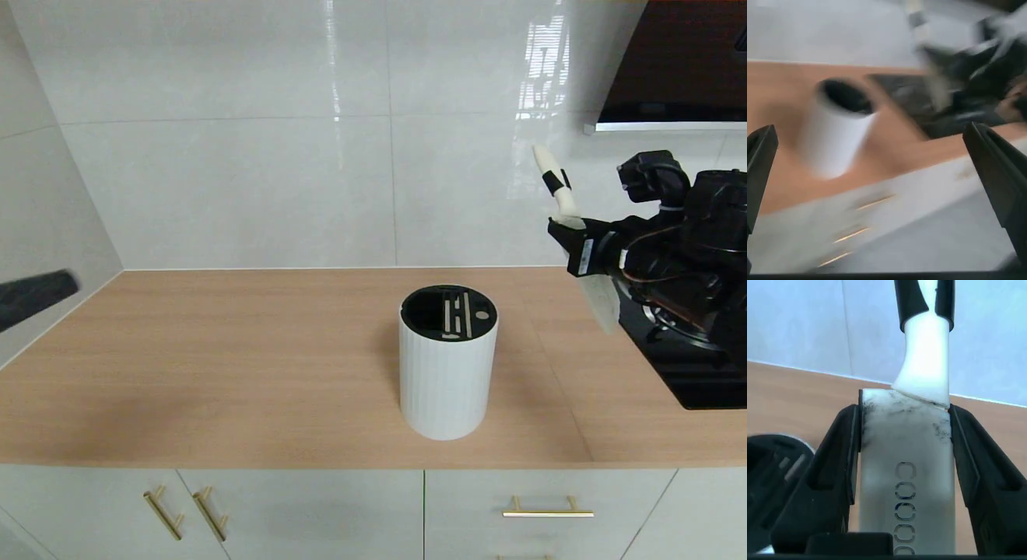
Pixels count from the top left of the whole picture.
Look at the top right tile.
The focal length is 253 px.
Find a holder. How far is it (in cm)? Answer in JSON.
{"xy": [834, 128], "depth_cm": 54.6}
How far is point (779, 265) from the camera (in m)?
0.92
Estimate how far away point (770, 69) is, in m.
0.93
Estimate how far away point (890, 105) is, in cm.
106.1
